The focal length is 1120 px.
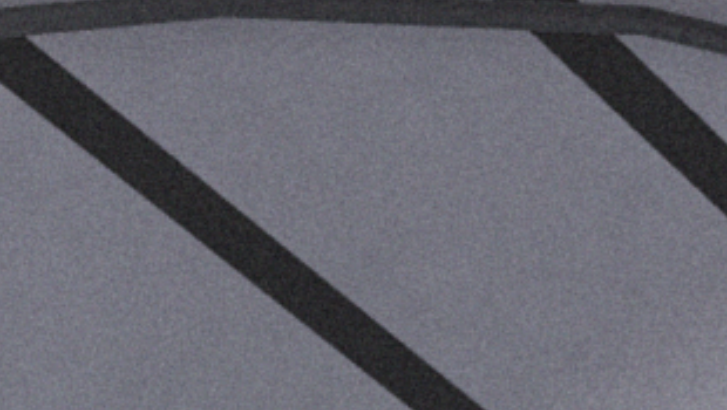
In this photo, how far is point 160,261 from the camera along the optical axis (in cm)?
15.6

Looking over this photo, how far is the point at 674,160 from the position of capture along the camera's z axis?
16.1 cm

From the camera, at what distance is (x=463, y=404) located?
0.555ft

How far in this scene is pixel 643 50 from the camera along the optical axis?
0.155 m

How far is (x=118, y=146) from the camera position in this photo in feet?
0.491

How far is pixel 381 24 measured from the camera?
14.9cm

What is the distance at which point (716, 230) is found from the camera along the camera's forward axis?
0.542ft
